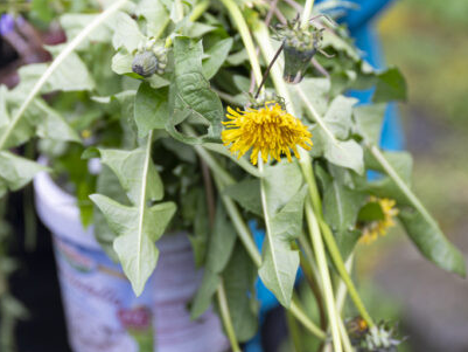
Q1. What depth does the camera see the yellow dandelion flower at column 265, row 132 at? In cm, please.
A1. 44.8 centimeters

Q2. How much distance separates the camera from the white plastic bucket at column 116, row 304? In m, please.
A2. 0.601 meters

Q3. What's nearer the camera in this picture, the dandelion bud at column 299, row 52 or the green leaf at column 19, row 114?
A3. The dandelion bud

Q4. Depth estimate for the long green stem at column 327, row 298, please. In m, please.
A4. 0.478 meters

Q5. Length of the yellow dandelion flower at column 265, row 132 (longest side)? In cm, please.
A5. 3.7 centimeters

